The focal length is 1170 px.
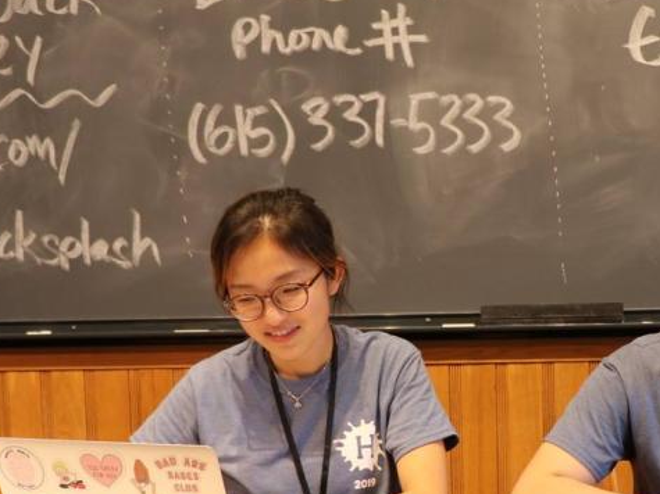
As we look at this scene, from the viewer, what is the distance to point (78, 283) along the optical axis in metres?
2.78

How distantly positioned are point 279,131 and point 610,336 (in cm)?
88

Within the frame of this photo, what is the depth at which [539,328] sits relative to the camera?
8.42 ft

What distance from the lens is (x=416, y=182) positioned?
2650 mm

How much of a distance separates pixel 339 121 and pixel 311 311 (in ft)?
3.10

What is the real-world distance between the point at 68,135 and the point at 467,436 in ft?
3.74

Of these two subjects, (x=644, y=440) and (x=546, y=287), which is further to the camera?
(x=546, y=287)

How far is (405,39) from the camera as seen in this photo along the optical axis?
264 centimetres

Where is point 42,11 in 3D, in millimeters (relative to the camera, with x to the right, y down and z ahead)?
(-640, -528, 2769)

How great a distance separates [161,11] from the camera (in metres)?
2.72

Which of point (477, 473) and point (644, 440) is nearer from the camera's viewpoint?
point (644, 440)

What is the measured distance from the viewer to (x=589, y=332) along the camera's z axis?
8.43ft

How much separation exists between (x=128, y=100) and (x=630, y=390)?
4.74 ft

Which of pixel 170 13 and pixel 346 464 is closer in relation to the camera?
pixel 346 464

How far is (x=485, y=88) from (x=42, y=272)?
3.62 ft

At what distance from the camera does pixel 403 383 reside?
1898mm

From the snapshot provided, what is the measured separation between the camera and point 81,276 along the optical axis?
2.78 meters

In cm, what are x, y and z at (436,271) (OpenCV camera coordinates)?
(25, 6, 265)

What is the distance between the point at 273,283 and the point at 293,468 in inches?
12.0

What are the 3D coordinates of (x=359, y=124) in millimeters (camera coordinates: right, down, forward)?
(70, -275, 2668)

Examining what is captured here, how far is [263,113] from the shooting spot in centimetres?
270
